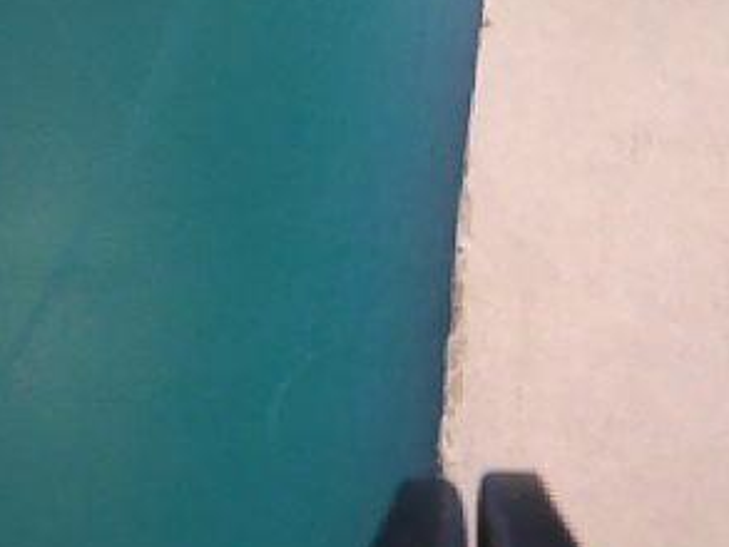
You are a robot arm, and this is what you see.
1. Is the distance from the camera to the point at [207, 468] smaller than the distance from the camera to the point at [162, 135]?
A) No
B) Yes
B
2. Is the distance from the camera to the point at [262, 105] smaller than the distance from the camera to the point at [496, 496]?
A) No
B) Yes
A
3. Is the distance from the camera to the point at [369, 55] smaller than the distance from the camera to the point at [100, 476]?
A) No
B) Yes
A
4. Checking: how far is the point at [262, 105] from the point at [369, 55]?
A) 4 centimetres
B) 8 centimetres
A
5. Estimate the distance between the camera and the point at [344, 200].
A) 18 centimetres
B) 63 centimetres
C) 116 centimetres
D) 34 centimetres
D
6. Judging from the image, how far is the point at [100, 476] from the point at [496, 496]?
A) 30 centimetres
B) 21 centimetres
C) 14 centimetres
D) 44 centimetres
B
